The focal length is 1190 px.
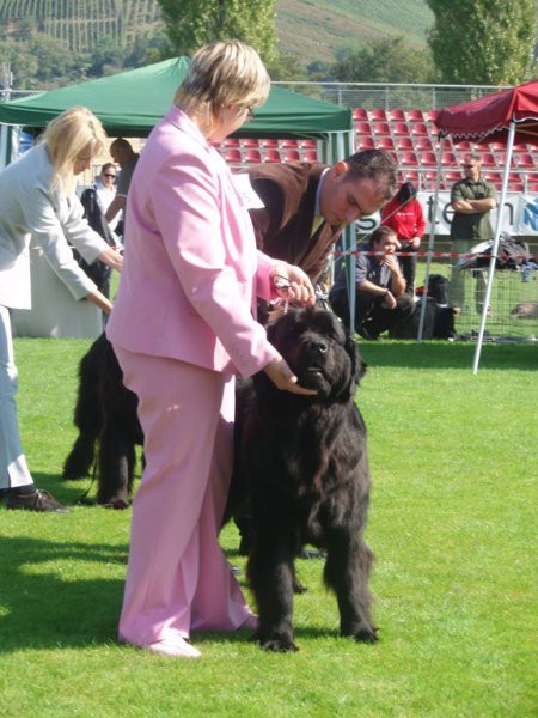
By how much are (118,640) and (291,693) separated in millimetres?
743

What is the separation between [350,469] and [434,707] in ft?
2.76

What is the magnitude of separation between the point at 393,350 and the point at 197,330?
9139 millimetres

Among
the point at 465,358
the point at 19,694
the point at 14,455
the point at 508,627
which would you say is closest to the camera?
the point at 19,694

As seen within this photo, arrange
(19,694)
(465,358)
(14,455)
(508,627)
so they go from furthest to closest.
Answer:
1. (465,358)
2. (14,455)
3. (508,627)
4. (19,694)

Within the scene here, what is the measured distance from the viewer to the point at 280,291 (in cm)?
404

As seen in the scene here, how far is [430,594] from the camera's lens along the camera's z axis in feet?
15.4

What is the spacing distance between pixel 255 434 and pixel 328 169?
4.25ft

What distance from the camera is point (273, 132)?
12.8 m

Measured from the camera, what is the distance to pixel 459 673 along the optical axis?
3824mm

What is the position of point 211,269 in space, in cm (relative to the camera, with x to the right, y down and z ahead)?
(-18, -27, 363)

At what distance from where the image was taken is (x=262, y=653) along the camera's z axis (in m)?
3.92

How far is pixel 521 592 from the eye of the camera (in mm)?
4723

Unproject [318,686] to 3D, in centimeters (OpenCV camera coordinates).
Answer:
(15, 100, 366)

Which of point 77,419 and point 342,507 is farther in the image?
point 77,419

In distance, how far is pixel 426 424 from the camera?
8477 mm

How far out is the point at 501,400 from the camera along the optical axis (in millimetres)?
9625

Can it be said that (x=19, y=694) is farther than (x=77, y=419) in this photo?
No

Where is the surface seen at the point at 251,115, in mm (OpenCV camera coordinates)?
(-57, -800, 3920)

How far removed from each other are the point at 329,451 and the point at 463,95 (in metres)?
23.9

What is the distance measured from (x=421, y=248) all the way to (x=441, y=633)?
18.2m

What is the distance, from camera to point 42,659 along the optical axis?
3.88 metres

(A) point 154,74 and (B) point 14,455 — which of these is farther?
(A) point 154,74
